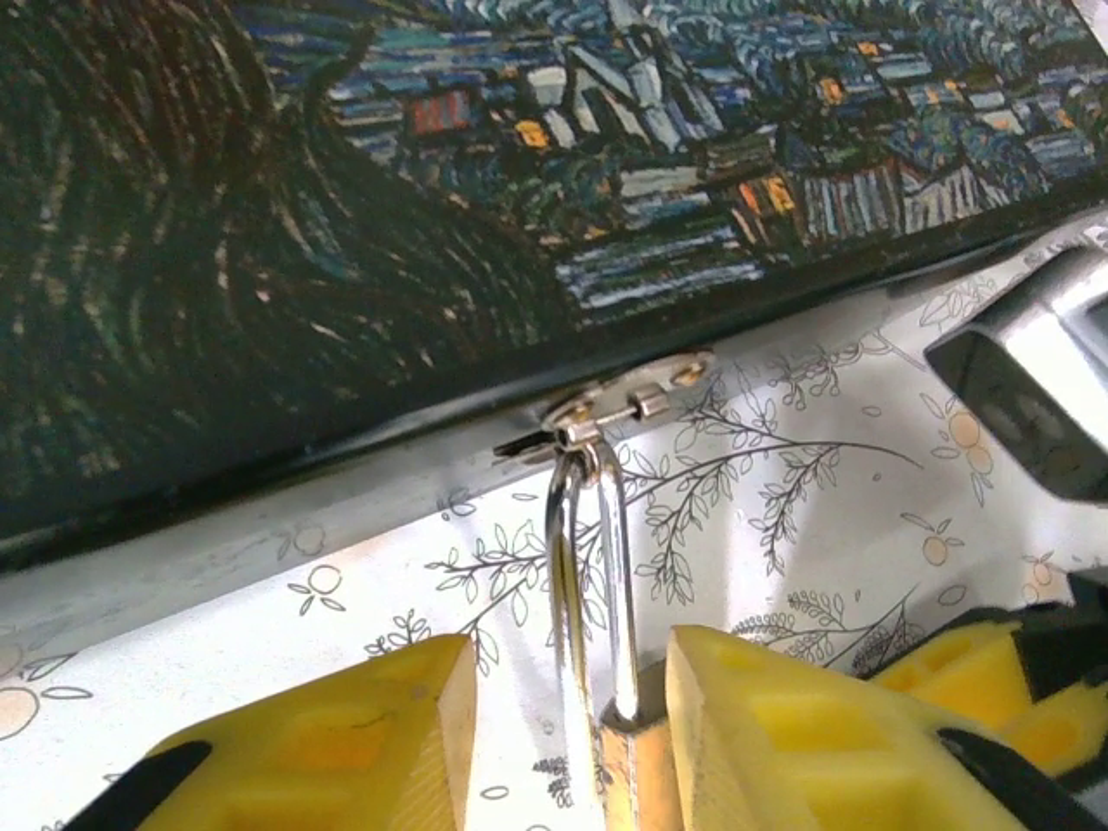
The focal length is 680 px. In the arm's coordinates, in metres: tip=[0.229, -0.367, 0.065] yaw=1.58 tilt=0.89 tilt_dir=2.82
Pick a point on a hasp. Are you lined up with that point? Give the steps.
Hasp: pixel (632, 390)
Spot straight below the gripper: (484, 668)
Gap right in the picture ≈ -0.005 m (measured parallel to the ground, though from here the point appears right of the landing spot)
Gap up in the picture ≈ 0.028 m
Picture right, in the arm's axes = (cos(yaw), sin(yaw)) = (cos(1.58), sin(1.58)) = (-0.009, 1.000)
Picture up, in the arm's axes = (-sin(yaw), cos(yaw)) = (-1.000, -0.009)
Move = gap right * picture right + gap up * picture up = -0.005 * (-0.009, 1.000) + 0.028 * (-1.000, -0.009) = (-0.028, -0.005) m
Goal = tip + move = (0.229, -0.367) + (-0.028, -0.005) = (0.201, -0.372) m
Distance to move = sqrt((-0.028)^2 + (-0.005)^2) = 0.028 m
Lined up (within 0.02 m)? 0.028 >= 0.02, so no
